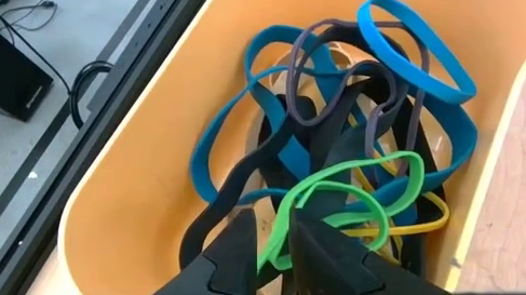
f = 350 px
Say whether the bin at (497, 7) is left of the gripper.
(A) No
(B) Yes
(A) No
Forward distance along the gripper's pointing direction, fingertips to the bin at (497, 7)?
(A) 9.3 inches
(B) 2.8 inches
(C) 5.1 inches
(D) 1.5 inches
(B) 2.8 inches
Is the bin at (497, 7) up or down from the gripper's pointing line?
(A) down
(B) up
(B) up
